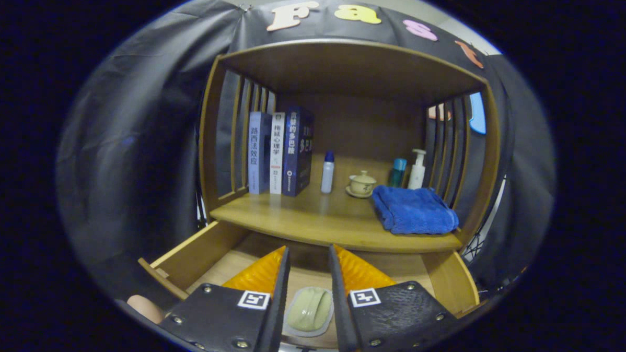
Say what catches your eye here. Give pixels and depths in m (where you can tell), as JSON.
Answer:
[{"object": "folded blue towel", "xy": [415, 210], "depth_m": 0.281}, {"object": "wooden drawer", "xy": [196, 255], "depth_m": 0.241}, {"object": "pump bottle", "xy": [418, 169], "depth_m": 0.443}, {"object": "whitish wrapper", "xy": [309, 312]}, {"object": "small white bottle", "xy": [327, 172], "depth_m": 0.493}, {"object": "saucer", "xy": [359, 196], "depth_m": 0.471}]

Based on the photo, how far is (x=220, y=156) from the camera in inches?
25.23

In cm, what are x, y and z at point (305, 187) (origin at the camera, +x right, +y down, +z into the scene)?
(-2.3, 4.2, 55.4)

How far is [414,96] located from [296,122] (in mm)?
364

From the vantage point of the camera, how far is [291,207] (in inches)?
15.20

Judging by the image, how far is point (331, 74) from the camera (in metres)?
0.363

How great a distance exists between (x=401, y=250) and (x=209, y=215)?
0.380 metres

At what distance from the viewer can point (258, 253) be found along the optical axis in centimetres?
36.2

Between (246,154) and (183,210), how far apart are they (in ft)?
1.453

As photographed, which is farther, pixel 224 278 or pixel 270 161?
pixel 270 161

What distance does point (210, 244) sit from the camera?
0.934ft

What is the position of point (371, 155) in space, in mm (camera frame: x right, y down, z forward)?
(197, -79, 552)

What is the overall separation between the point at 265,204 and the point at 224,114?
521 millimetres

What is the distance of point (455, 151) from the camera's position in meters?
0.300

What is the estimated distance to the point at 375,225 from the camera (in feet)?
1.048

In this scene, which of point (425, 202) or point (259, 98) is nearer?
point (425, 202)

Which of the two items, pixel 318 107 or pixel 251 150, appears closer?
pixel 251 150

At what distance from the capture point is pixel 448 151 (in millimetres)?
340
